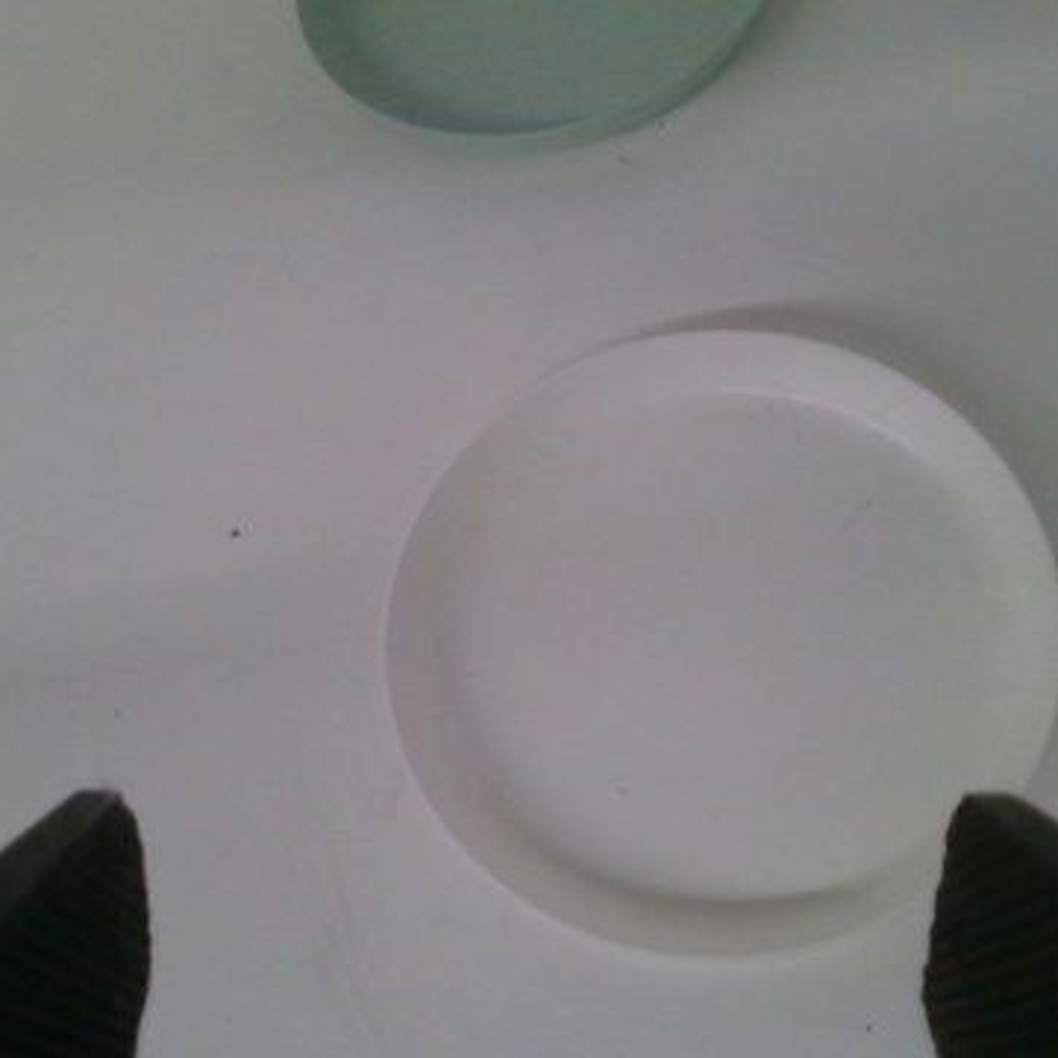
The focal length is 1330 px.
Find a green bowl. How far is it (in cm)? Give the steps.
Location: (527, 57)
Edges: (324, 73), (718, 73)
Apparent span = 718 − 324 = 394 px
True span ≈ 14.5 cm
Distance = focal length × true span ÷ apparent span = 1330 × 14.5 ÷ 394 = 48.9 cm
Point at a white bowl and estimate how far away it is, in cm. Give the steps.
Location: (730, 624)
Edges: (500, 883), (942, 403)
Apparent span = √((942 − 500)² + (883 − 403)²) = 653 px
True span ≈ 19.1 cm
Distance = focal length × true span ÷ apparent span = 1330 × 19.1 ÷ 653 = 38.9 cm
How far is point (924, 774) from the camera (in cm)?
36.5
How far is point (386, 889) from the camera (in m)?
0.39
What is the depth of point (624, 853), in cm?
37.4
